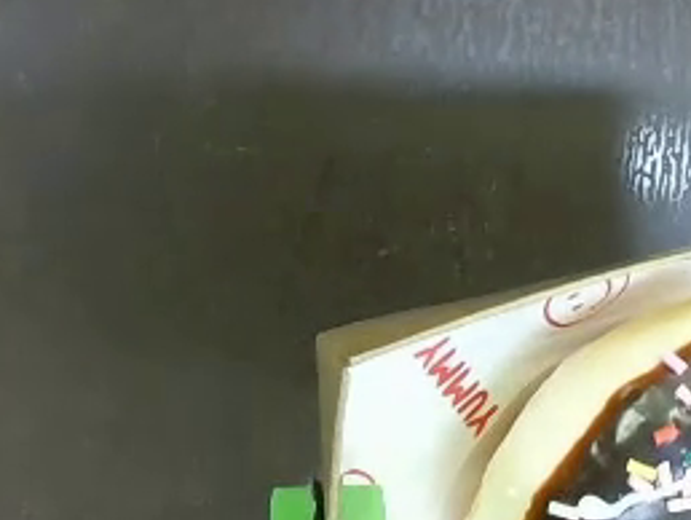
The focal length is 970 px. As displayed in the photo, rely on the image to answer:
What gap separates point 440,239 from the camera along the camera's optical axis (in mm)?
252

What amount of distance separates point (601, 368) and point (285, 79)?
0.389 ft

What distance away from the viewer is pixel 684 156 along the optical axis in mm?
251

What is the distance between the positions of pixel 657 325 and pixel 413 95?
106 millimetres

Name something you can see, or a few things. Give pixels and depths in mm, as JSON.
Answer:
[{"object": "tilted cardboard box", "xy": [403, 398], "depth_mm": 148}]

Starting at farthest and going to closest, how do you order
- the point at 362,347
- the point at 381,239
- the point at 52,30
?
1. the point at 381,239
2. the point at 52,30
3. the point at 362,347

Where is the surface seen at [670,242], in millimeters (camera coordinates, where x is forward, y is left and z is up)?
(258, -90, 5)

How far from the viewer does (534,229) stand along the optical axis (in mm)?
253

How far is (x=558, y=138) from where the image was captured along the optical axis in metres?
0.247

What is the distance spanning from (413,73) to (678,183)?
7.9 cm

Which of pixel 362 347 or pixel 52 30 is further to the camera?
pixel 52 30

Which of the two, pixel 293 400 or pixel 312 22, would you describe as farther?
pixel 293 400

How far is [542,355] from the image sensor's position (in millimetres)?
155

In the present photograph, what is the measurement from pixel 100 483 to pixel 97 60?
11.8 cm

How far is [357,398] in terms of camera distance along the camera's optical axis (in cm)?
14.4

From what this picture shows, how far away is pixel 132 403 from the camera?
0.848 ft

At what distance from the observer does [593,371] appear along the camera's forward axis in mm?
153

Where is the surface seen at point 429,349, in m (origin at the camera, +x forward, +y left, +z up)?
(0.147, -0.013, -0.014)
